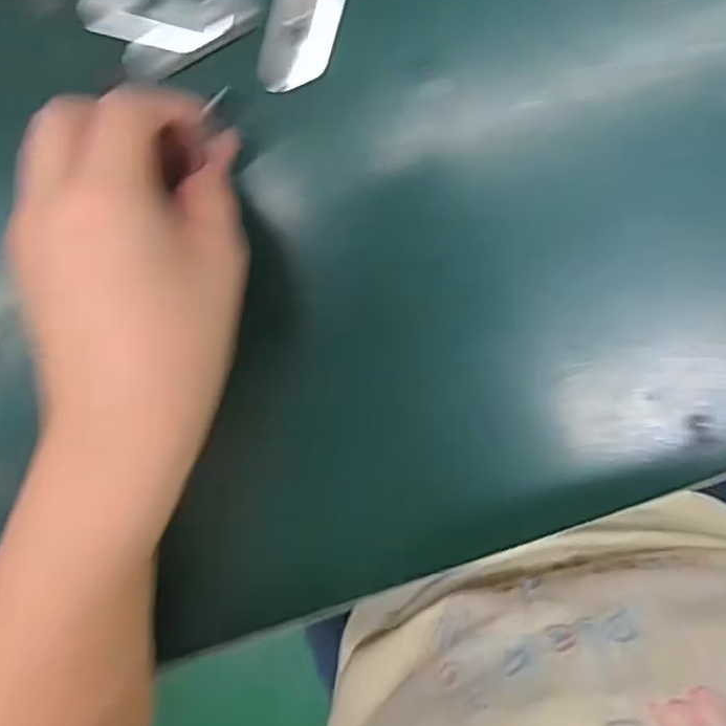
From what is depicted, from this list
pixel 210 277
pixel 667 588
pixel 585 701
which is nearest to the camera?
pixel 210 277

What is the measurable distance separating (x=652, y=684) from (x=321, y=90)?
35.6 cm

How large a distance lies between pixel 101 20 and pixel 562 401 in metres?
0.41

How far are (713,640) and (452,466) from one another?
0.30 meters

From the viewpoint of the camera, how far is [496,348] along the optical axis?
536 millimetres

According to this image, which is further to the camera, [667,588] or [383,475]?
[383,475]

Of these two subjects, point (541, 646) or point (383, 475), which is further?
point (383, 475)

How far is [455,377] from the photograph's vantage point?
540 mm

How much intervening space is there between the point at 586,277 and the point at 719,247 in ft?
0.31

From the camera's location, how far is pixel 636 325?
50.5 centimetres

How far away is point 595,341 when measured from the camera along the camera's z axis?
51.8 centimetres

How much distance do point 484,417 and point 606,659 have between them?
0.29 metres

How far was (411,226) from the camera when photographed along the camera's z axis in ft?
1.66

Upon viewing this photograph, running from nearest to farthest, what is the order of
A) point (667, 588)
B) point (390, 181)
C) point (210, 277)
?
point (210, 277) → point (667, 588) → point (390, 181)

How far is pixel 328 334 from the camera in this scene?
1.707ft

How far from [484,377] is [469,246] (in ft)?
0.34

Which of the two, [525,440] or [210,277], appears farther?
[525,440]

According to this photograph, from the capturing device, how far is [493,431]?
1.787ft

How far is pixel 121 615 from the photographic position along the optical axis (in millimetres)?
273

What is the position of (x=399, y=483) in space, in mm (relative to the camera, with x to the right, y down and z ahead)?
(31, 87, 541)

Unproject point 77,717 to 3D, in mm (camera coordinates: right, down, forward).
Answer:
(-99, 121, 271)

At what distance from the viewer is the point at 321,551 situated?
52.3 centimetres

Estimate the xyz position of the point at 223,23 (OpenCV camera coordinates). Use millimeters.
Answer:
(-55, -135, 257)
